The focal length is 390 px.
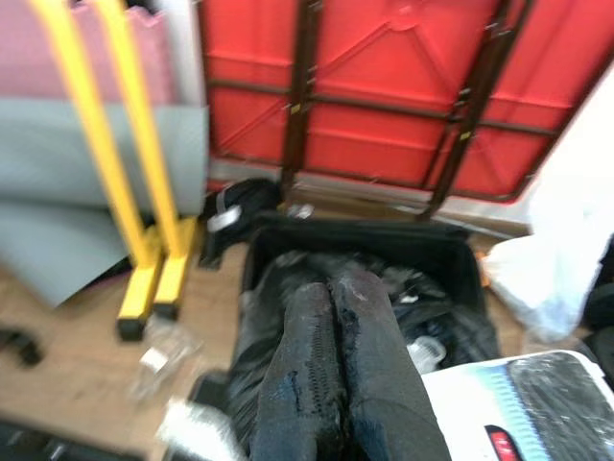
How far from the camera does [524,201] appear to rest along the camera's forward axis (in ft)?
3.69

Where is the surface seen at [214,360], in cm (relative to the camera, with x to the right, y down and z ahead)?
(-22.9, 30.5, 91.9)

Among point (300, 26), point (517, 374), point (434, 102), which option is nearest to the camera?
point (517, 374)

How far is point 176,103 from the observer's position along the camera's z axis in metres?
1.02

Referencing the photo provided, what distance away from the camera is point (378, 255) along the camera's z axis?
0.89m

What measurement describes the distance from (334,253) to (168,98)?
0.57 m

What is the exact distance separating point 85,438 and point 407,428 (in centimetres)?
92.3

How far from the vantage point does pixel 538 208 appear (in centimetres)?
105.9

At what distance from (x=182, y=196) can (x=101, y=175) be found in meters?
0.18

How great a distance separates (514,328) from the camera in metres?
1.06

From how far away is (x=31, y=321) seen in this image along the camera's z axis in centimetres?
93.6

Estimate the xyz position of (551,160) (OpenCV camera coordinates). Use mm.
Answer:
(662, -195, 1074)

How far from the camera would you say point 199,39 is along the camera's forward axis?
859mm

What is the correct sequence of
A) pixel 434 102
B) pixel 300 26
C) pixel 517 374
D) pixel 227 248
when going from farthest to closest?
1. pixel 227 248
2. pixel 434 102
3. pixel 300 26
4. pixel 517 374

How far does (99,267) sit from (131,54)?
518 mm

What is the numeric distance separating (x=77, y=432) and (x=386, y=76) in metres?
1.01

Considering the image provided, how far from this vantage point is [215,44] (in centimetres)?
87.3

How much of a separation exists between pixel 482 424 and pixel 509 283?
68.3cm

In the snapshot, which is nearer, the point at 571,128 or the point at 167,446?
the point at 167,446

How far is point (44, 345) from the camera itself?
903mm

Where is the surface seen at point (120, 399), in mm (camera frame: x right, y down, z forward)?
(-416, 364, 845)

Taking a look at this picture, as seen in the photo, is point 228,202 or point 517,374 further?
point 228,202

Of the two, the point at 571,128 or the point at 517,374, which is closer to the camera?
the point at 517,374
